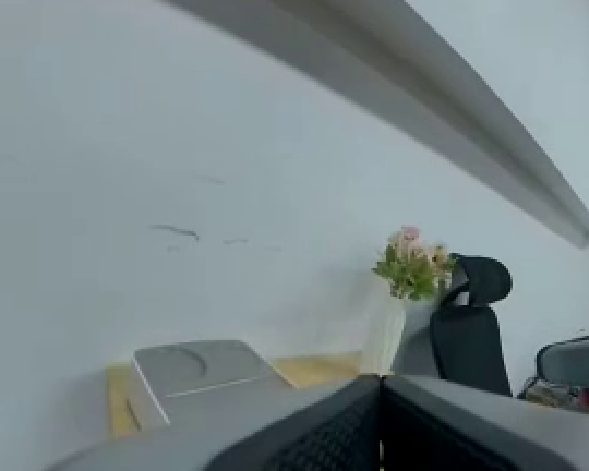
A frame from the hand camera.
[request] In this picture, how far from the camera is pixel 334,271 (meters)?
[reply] around 0.78m
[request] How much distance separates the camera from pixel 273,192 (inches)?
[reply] around 26in
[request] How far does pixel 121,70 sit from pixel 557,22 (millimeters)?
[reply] around 1359mm
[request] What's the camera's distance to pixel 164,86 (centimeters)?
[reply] around 52cm
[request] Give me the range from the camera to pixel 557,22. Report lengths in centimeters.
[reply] around 81cm
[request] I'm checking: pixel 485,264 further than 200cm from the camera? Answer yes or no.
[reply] no
